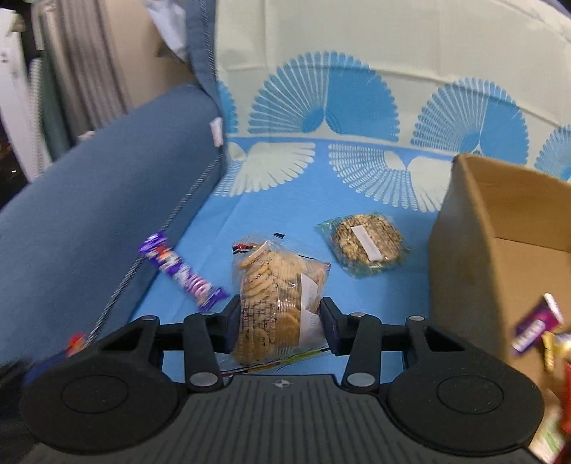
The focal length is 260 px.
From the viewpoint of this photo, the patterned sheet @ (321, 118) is 0.437 m away.
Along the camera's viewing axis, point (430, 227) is 0.323 m out.
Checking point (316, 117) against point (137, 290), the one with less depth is point (137, 290).
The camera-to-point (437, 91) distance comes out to 0.353 m.
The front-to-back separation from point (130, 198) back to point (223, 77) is 0.154 m.
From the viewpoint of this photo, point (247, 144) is 0.490 m away.
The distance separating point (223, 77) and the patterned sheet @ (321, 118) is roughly 0.198 m.
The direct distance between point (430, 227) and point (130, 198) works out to 0.379 m.
